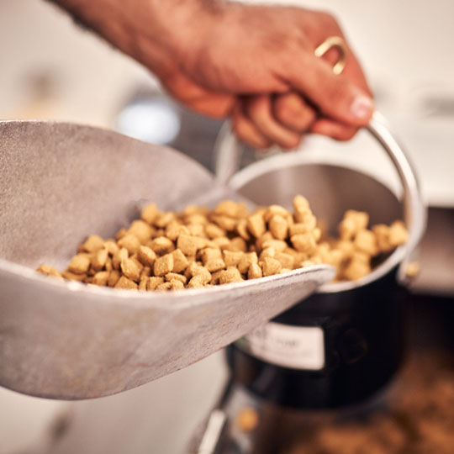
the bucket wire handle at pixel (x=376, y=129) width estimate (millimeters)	143
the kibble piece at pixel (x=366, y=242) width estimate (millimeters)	14
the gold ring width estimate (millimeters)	20
